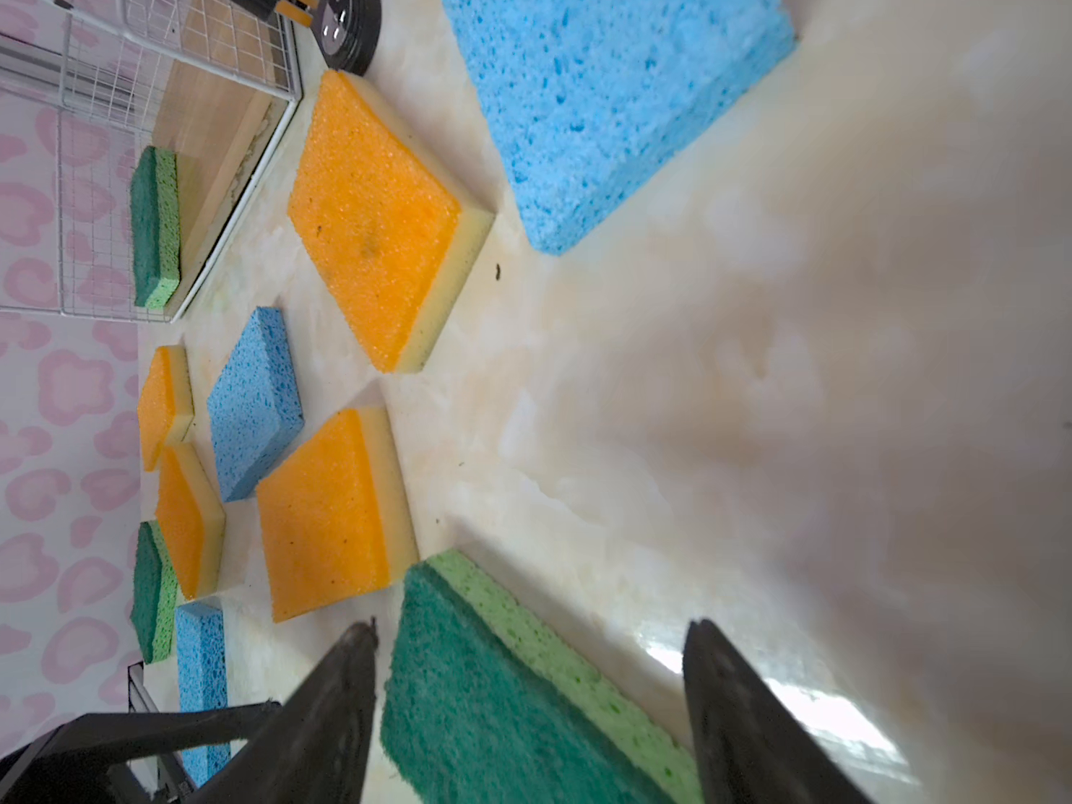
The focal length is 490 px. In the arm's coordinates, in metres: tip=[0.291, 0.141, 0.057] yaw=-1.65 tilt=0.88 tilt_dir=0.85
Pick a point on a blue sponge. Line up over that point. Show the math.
Blue sponge: pixel (615, 35)
Spot straight below the gripper: (651, 575)
Offset right in the picture ~ 0.000 m
Offset up in the picture ~ 0.129 m
Picture right, in the arm's axes = (cos(yaw), sin(yaw)) = (cos(-1.65), sin(-1.65)) = (-0.079, -0.997)
Picture up, in the arm's axes = (-sin(yaw), cos(yaw)) = (0.997, -0.079)
Move = offset right * picture right + offset up * picture up = 0.000 * (-0.079, -0.997) + 0.129 * (0.997, -0.079) = (0.129, -0.010) m
Target = tip + move = (0.291, 0.141) + (0.129, -0.010) = (0.420, 0.131) m
Length of the move = sqrt(0.129**2 + (-0.010)**2) = 0.129 m
Lined up before moving (within 0.02 m)? 0.129 >= 0.02, so no
